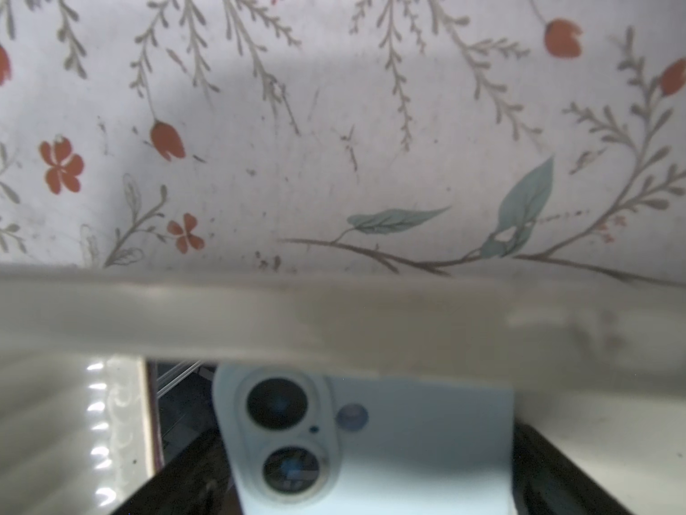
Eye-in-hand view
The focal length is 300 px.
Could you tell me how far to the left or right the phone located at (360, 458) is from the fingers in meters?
left: 0.001
